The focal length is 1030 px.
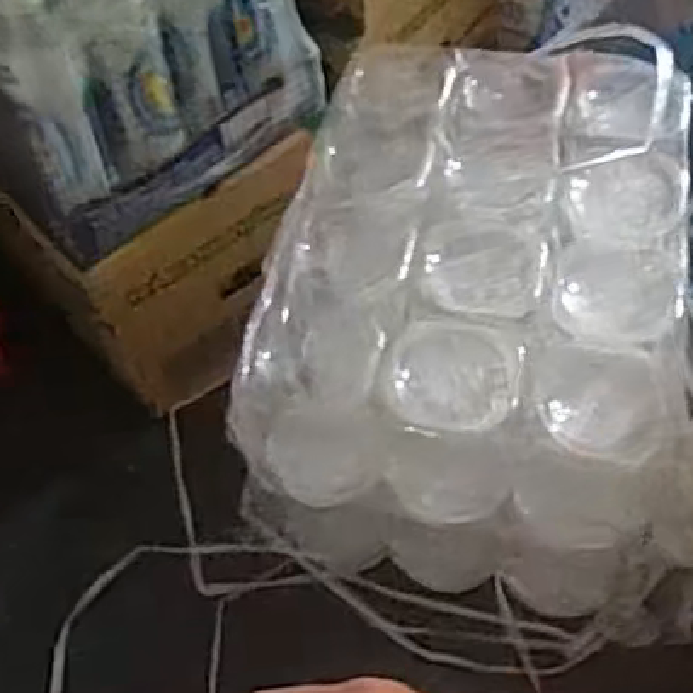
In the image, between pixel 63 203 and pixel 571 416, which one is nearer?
pixel 571 416

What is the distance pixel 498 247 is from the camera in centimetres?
74.9

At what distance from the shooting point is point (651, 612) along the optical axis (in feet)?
2.674

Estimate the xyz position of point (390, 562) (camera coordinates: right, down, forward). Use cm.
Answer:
(3.7, 18.1, 87.0)

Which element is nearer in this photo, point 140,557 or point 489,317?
point 489,317

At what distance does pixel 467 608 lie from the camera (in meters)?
0.859

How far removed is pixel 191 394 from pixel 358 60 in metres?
0.348

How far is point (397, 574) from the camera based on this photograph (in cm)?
87.2

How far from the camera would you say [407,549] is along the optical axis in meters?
0.870

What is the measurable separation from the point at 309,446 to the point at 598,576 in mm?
248

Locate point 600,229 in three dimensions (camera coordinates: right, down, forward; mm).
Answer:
(187, -87, 758)

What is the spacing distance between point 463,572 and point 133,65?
48.2cm

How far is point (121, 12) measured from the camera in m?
0.740

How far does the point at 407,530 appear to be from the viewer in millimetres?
868

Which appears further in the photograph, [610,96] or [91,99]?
[610,96]

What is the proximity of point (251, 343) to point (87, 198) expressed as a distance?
0.191m

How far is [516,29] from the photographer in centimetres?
120.3

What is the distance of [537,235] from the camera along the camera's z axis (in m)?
0.753

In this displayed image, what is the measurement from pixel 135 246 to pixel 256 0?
0.222m

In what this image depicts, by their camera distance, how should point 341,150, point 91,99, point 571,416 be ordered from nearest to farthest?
point 571,416 → point 91,99 → point 341,150

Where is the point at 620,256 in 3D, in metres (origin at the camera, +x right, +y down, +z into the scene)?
(0.197, -0.065, 0.742)

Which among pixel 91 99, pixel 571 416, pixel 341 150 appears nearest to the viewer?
pixel 571 416

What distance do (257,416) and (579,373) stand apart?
226mm
